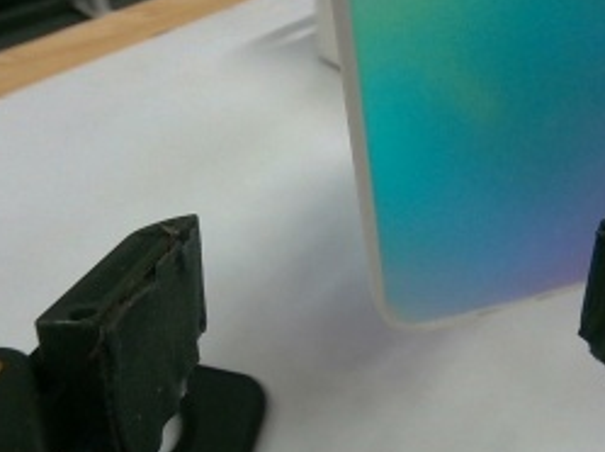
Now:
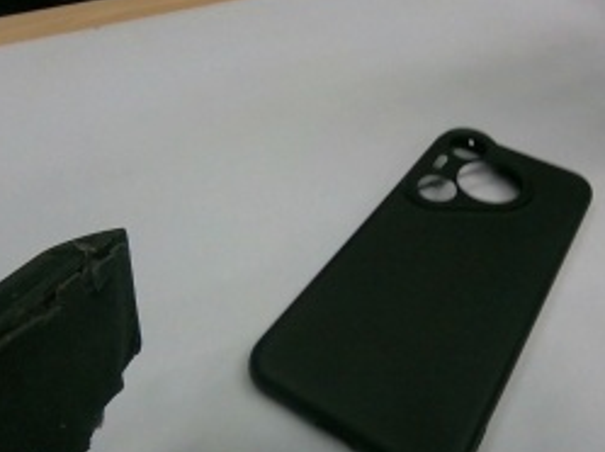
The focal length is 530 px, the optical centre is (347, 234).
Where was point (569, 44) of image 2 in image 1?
[259, 156]
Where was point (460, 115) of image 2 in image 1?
hidden
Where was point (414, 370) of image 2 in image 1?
out of view
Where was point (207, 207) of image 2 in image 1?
out of view
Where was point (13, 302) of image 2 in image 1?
on the gripper
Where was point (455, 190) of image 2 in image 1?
out of view
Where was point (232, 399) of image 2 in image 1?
out of view
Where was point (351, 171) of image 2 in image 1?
out of view
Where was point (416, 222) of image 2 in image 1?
out of view
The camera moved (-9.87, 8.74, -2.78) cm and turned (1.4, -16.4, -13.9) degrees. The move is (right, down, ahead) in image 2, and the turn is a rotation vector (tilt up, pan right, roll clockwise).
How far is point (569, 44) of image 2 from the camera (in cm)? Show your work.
In image 1: (259, 156)
Lens distortion: small
With the camera's turn undone = (259, 156) rotated by (-1.4, 16.4, 13.9) degrees = (430, 169)
Parallax in x = 430 - 569 = -139 px
Pixels from centre = 430 - 347 = 83 px
Depth = (focal length * move right - pixels from centre * move ahead) / parallax = (530 * (-9.87) - 83 * (-2.78)) / (-139) = (-5231.1 - (-230.74)) / (-139) = -5000.36 / (-139) = 36.0 cm
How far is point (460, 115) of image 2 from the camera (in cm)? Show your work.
In image 1: hidden, so can't triangulate
Depth by eye: about 29.4 cm
